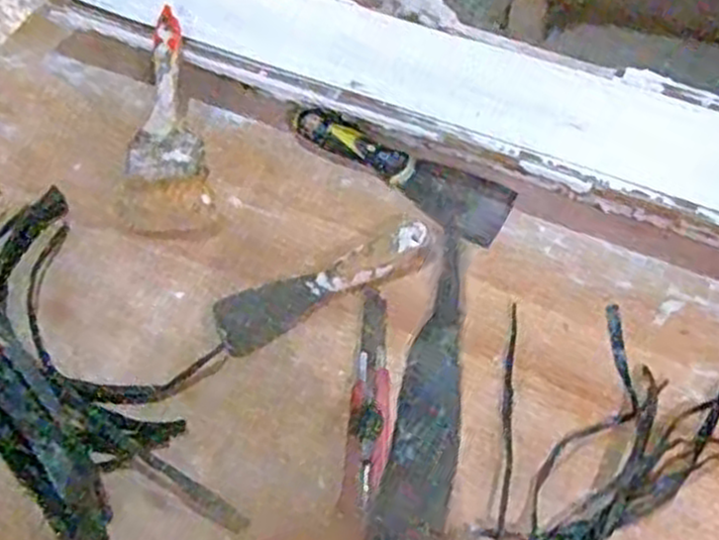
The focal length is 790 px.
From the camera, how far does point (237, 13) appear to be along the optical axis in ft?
2.16

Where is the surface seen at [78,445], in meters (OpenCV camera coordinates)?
(-0.190, 0.117, 0.556)

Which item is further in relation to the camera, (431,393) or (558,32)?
(558,32)

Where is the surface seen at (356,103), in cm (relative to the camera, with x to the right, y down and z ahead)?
(-0.2, -13.6, 64.0)

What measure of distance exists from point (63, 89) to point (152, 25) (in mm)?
99

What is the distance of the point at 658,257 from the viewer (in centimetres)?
61.7

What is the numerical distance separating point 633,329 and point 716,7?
1283mm

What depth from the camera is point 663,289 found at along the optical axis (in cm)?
60.3

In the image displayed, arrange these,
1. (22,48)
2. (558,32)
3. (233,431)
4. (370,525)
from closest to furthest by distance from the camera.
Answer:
(370,525)
(233,431)
(22,48)
(558,32)

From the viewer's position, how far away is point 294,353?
23.02 inches

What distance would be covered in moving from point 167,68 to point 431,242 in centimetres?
26.2

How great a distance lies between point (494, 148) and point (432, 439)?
1.037 ft

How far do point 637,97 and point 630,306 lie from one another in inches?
6.86

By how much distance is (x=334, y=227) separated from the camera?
62.3cm

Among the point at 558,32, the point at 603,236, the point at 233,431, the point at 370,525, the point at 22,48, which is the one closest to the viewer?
the point at 370,525

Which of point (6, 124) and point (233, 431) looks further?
point (6, 124)

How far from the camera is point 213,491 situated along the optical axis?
0.54 meters

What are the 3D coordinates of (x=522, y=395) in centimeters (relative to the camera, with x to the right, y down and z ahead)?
(11.5, 8.7, 56.6)

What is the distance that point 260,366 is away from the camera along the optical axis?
58.1 centimetres

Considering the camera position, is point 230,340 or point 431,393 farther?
point 230,340

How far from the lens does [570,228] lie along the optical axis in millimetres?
631

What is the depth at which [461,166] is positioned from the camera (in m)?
0.64

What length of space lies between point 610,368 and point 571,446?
0.07 metres
